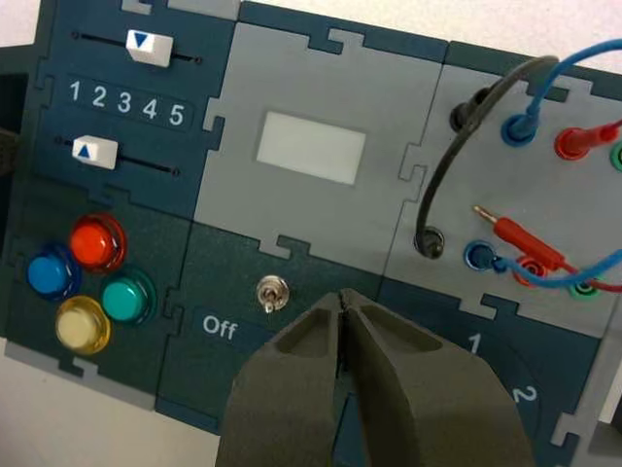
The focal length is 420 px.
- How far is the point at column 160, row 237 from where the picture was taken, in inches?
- I'd estimate 8.5 inches.
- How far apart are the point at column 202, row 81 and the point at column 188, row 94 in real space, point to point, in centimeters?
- Close to 1.0 centimeters.
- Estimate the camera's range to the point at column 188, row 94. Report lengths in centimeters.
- About 20.7 centimeters.
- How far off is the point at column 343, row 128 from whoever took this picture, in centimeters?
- Approximately 19.4 centimeters.
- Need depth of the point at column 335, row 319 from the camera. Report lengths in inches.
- 4.3 inches, roughly.
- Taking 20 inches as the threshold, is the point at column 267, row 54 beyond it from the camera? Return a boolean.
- false
